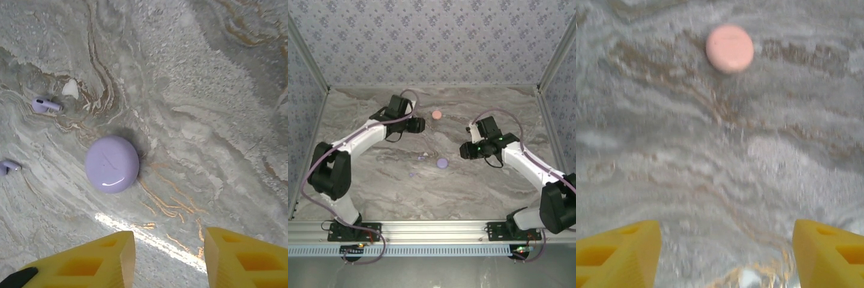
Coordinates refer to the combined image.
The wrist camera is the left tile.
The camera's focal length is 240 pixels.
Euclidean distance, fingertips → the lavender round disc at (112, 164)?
4.5 inches
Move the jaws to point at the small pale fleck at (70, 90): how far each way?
3.8 inches left, 0.8 inches up
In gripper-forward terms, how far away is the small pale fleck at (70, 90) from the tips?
6.7 inches
